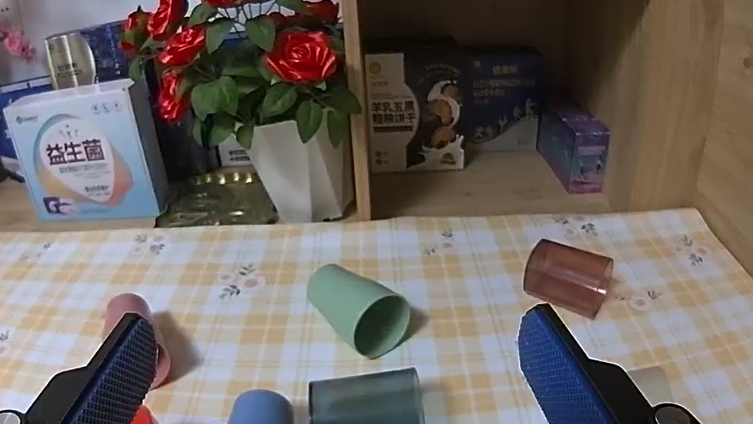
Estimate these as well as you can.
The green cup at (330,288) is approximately 6.4 cm in width.
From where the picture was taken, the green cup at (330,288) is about 52.0 cm away.
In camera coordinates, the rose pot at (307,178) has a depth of 71.7 cm.
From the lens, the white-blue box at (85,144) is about 78.9 cm away.
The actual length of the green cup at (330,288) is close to 11.9 cm.
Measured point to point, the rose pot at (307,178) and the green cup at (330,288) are 23.3 cm apart.
